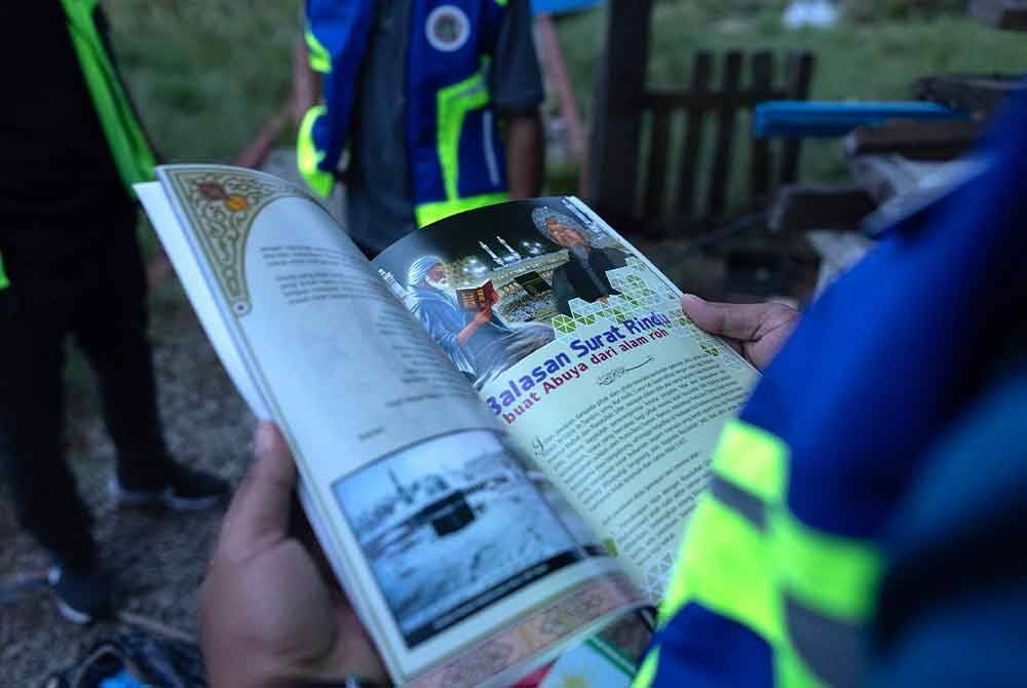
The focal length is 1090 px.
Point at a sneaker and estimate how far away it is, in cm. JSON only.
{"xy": [176, 491], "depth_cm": 247.1}
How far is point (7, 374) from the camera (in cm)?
191.7
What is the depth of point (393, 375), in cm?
113.7
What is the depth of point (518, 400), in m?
1.223
